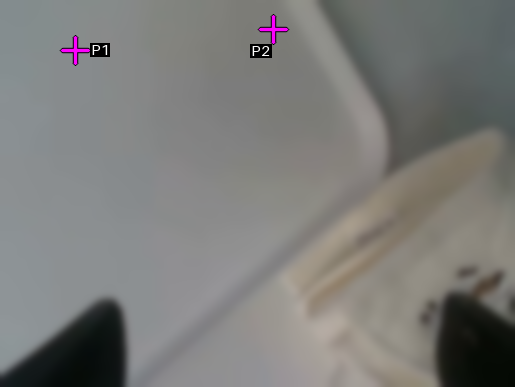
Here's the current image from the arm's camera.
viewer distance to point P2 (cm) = 23.7
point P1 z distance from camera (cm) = 20.8
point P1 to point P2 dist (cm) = 9.1
